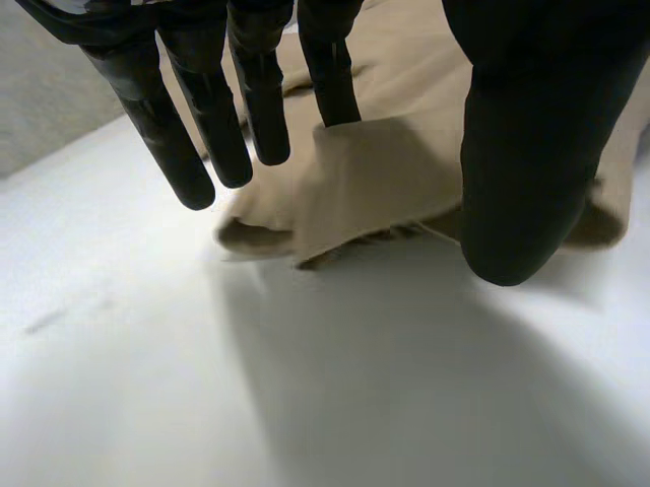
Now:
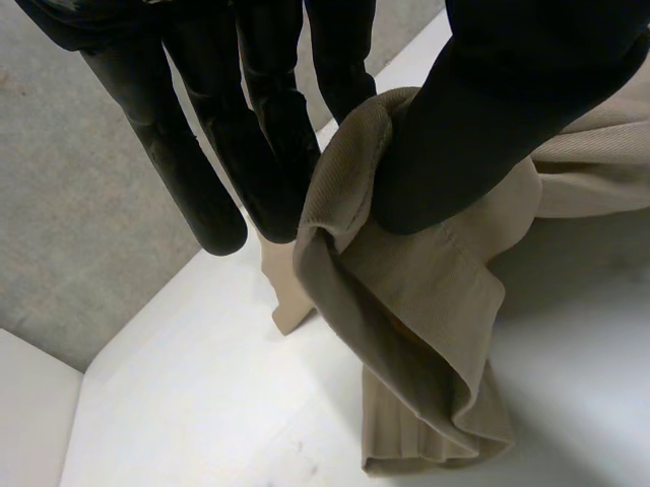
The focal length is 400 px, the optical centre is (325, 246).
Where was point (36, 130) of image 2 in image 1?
out of view
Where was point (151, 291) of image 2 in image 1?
[72, 135]
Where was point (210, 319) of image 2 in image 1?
[107, 164]
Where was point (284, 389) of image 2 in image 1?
[130, 230]
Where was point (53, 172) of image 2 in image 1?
out of view
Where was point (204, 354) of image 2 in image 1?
[82, 193]
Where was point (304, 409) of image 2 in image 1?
[134, 250]
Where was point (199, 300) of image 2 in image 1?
[108, 148]
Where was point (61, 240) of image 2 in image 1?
out of view
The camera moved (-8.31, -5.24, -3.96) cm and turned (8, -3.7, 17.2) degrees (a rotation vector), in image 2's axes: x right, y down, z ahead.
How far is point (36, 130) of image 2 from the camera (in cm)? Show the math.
Same point in image 1: out of view, so can't triangulate
Estimated depth ≈ 63.8 cm
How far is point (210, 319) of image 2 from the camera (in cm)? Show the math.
Same point in image 1: (107, 164)
Lens distortion: small
With the camera's turn undone = (107, 164) rotated by (-8, 3.7, -17.2) degrees = (135, 283)
Parallax in x = 135 - 210 = -75 px
Pixels from centre = 135 - 325 = -190 px
Depth = (focal length · move right - pixels from centre · move ahead) / parallax = (400 · (-8.31) - (-190) · (-3.96)) / (-75) = (-3324 - 752.4) / (-75) = -4076.4 / (-75) = 54.4 cm
